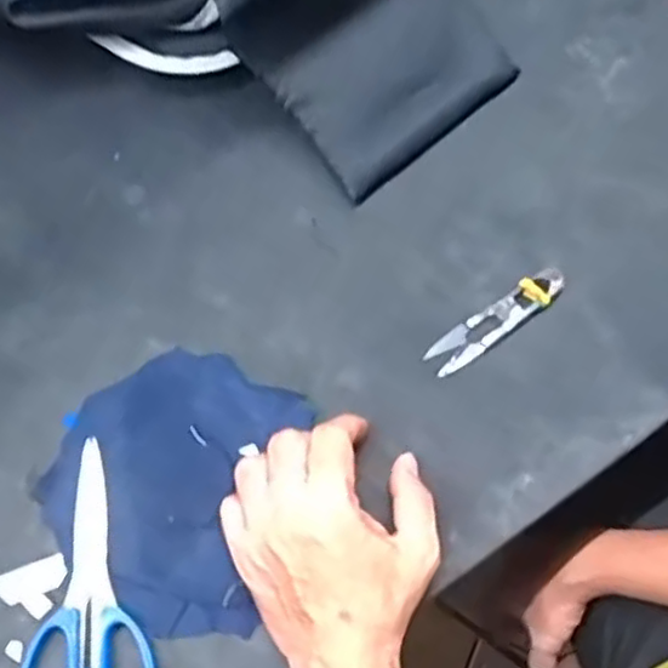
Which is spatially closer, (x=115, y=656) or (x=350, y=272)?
(x=115, y=656)

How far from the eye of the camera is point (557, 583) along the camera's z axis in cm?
58.4

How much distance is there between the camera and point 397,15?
57.2 cm

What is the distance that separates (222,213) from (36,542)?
10.01 inches

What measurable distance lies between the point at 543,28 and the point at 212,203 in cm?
26.6

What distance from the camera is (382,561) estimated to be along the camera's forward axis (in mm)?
401

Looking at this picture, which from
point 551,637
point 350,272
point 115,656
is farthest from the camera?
point 551,637

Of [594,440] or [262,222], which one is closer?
[594,440]

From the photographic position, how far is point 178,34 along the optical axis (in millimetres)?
569

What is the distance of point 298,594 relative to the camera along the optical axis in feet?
1.298

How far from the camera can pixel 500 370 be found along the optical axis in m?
0.487

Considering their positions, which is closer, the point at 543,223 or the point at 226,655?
the point at 226,655

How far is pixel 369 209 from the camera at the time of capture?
0.543m

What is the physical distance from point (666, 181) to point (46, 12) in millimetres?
418

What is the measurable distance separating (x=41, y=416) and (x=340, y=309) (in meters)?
0.205

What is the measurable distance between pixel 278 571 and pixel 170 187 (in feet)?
0.963

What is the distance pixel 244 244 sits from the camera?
21.77 inches

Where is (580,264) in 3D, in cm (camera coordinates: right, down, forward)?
(16.2, -4.1, 50.9)

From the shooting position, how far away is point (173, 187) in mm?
571

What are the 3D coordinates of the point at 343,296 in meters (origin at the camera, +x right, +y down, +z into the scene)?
(0.008, -0.021, 0.522)

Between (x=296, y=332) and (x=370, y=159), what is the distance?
0.128m

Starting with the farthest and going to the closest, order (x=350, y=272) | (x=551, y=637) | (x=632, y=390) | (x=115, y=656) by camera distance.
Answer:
1. (x=551, y=637)
2. (x=350, y=272)
3. (x=632, y=390)
4. (x=115, y=656)

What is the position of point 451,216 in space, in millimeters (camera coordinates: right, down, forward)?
(82, -75, 539)
